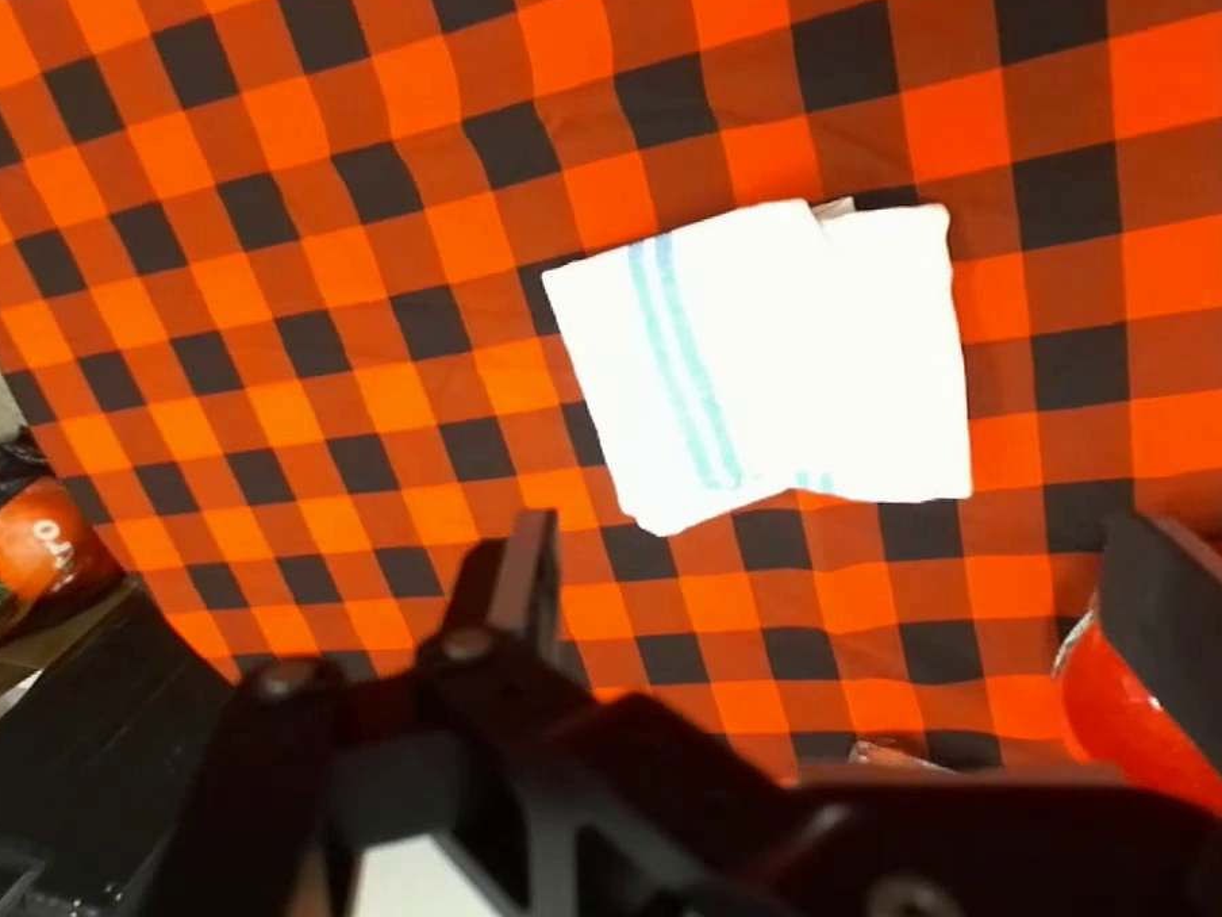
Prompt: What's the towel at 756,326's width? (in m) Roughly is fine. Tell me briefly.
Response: 0.19m wide.

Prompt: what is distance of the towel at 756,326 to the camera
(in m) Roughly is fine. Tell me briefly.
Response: Around 0.47m.

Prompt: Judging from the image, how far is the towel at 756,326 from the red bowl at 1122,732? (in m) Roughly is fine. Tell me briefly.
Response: 0.30m

